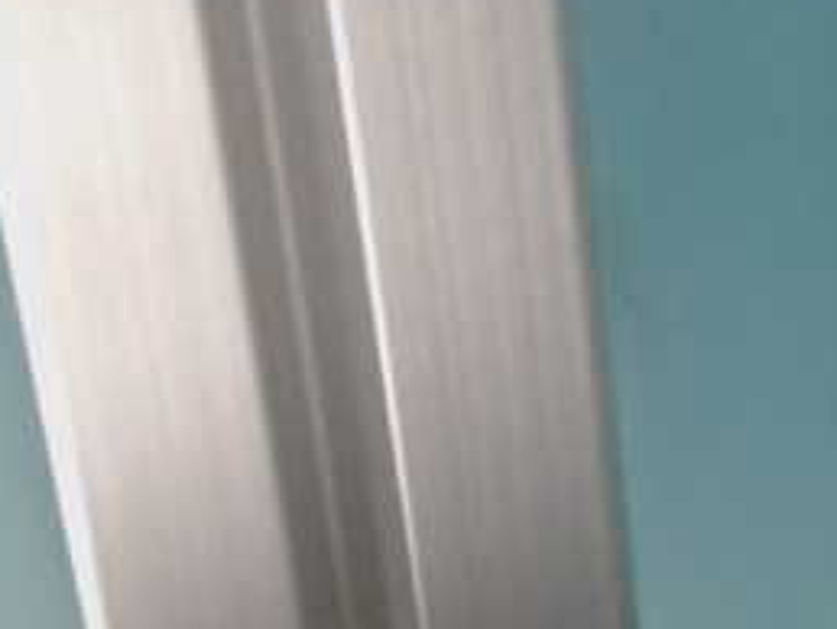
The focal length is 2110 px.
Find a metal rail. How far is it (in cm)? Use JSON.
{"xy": [264, 53], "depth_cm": 11.0}
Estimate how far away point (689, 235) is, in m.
0.466
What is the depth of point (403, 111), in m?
0.112
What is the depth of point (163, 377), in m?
0.113
